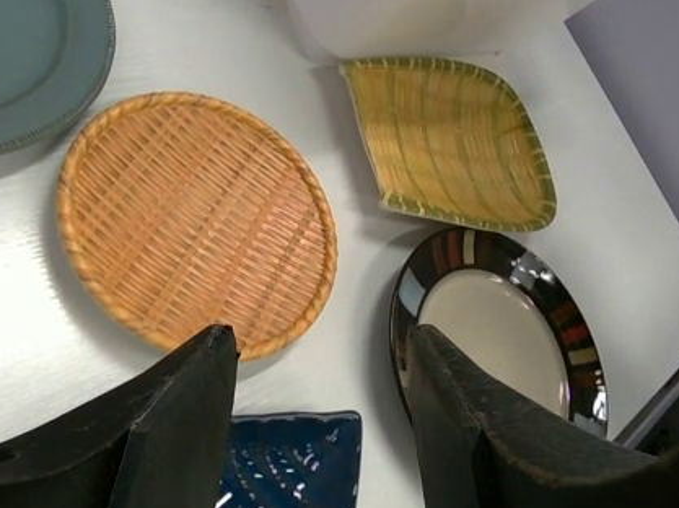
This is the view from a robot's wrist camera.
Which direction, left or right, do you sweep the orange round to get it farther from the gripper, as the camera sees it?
Left.
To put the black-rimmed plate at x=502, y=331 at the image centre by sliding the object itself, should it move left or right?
Left.
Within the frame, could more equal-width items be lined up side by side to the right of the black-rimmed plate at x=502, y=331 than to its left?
No.
